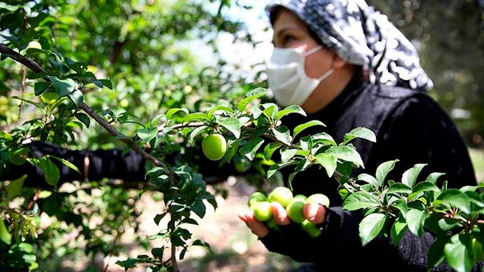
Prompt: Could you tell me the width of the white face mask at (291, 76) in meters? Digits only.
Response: 0.14

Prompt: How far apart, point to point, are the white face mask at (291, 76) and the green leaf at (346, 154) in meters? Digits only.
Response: 0.64

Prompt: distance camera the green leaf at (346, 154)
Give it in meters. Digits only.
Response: 1.02

